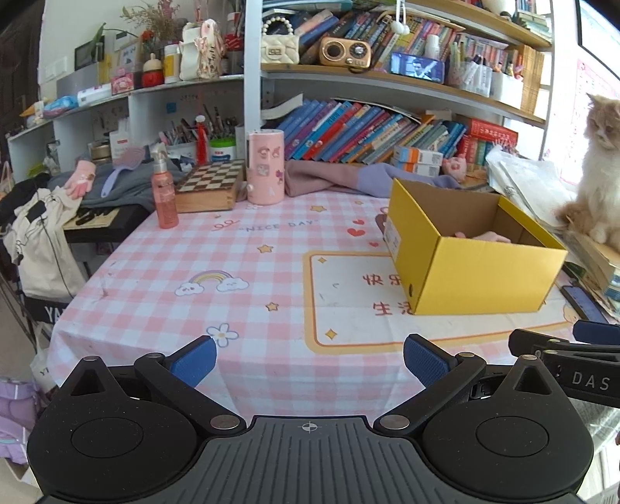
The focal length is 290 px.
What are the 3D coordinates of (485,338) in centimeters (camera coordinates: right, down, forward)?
(22.9, 9.3, 32.4)

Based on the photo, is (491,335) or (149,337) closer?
(149,337)

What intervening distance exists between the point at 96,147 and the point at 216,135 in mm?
532

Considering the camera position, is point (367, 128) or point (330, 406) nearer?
point (330, 406)

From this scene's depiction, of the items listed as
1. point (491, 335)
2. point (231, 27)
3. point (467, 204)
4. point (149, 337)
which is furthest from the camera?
point (231, 27)

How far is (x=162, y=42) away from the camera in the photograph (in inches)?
24.44

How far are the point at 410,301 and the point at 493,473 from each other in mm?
347

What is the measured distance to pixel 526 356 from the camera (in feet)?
0.263

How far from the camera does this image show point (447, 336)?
0.329 m

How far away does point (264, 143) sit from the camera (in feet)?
1.823

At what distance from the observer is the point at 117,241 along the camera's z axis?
0.531 m

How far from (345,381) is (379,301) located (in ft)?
0.415

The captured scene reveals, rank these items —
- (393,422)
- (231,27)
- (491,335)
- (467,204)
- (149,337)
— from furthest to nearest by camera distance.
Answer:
1. (231,27)
2. (467,204)
3. (491,335)
4. (149,337)
5. (393,422)

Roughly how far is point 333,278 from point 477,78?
2.328ft

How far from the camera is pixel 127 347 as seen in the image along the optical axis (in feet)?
0.941

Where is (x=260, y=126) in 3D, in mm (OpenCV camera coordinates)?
(-146, -403, 748)

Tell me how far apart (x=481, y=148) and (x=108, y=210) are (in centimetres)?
114.5

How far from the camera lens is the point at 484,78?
0.575 meters

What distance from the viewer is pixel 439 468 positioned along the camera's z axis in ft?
0.141

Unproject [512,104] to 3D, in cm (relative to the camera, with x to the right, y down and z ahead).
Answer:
(60.7, -49.6, 61.4)

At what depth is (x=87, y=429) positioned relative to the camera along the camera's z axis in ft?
0.148

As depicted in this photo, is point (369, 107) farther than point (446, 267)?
Yes

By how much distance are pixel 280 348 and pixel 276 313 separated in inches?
2.20
